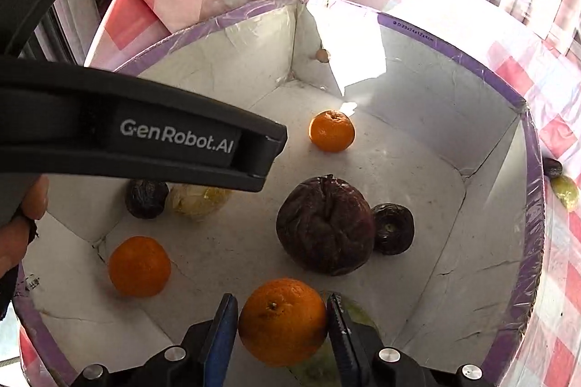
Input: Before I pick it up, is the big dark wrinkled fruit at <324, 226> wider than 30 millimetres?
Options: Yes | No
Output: Yes
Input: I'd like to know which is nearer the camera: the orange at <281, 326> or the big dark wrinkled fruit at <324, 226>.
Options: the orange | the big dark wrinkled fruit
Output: the orange
